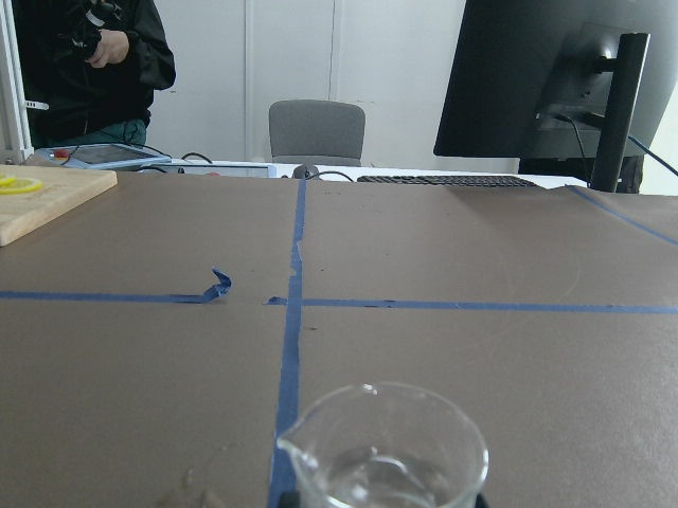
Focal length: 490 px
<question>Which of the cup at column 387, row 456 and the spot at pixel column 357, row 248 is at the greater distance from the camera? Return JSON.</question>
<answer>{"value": "spot at pixel column 357, row 248"}</answer>
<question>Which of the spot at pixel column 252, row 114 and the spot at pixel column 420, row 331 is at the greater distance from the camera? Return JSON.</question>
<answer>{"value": "spot at pixel column 252, row 114"}</answer>
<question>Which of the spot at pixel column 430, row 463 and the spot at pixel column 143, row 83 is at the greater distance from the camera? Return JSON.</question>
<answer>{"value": "spot at pixel column 143, row 83"}</answer>
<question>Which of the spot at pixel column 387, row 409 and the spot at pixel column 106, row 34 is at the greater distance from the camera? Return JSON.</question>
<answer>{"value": "spot at pixel column 106, row 34"}</answer>
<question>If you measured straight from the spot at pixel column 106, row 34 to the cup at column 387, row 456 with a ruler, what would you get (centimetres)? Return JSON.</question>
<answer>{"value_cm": 153.5}</answer>
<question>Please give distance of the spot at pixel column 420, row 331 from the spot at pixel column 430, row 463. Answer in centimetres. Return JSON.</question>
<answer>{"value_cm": 12.5}</answer>
